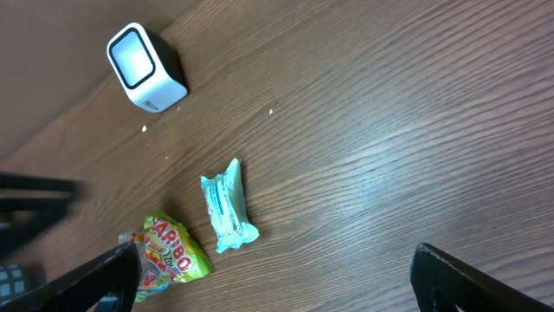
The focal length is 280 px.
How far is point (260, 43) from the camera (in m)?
0.445
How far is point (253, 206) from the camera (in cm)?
41.6
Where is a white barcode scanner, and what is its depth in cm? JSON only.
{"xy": [143, 57], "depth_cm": 45.3}
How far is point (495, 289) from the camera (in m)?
0.062
